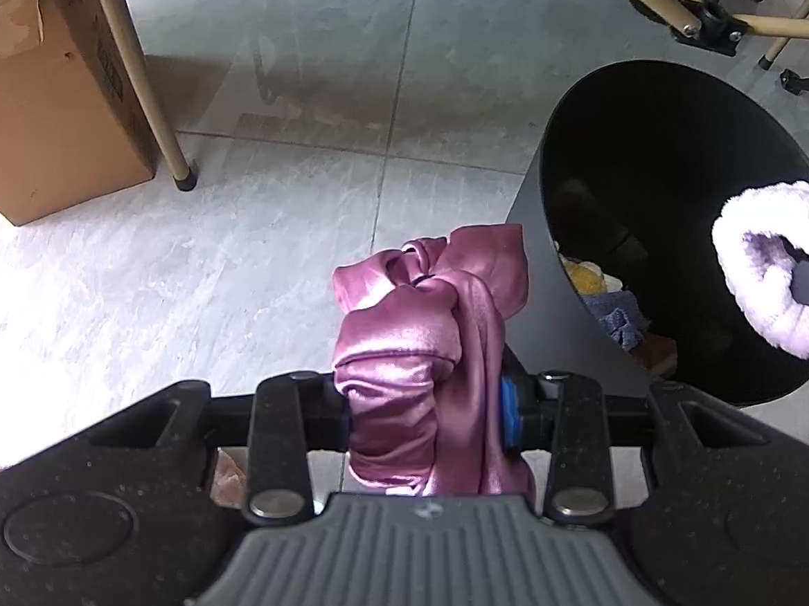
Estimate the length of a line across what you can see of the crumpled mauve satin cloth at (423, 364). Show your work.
True size: about 4.1 cm
Edge pixels: (332, 367), (503, 362)
Apparent size = sqrt((503 - 332)^2 + (367 - 362)^2) = 171 px
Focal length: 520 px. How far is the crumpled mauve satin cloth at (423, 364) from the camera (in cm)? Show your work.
Distance from the camera = focal length * true size / apparent size = 520 * 4.1 / 171 = 12.5 cm
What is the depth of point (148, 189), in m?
0.526
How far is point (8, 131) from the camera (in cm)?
36.3
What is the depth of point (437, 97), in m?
0.627
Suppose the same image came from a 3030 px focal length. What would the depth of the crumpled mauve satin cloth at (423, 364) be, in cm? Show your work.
Distance from the camera = focal length * true size / apparent size = 3030 * 4.1 / 171 = 72.6 cm
